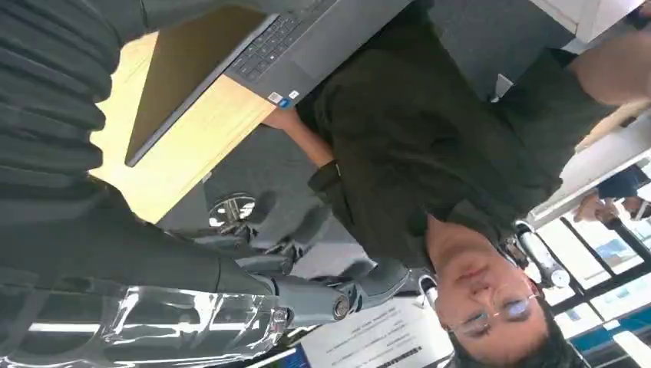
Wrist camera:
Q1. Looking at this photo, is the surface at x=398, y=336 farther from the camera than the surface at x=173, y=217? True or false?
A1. true

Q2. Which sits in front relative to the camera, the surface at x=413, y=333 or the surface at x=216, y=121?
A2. the surface at x=216, y=121

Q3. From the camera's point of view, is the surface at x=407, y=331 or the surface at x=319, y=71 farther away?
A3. the surface at x=407, y=331

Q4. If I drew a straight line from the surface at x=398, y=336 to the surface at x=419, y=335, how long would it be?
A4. 0.44m

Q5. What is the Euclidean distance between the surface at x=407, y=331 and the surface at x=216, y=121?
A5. 7.38m

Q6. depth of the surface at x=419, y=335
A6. 6.86m

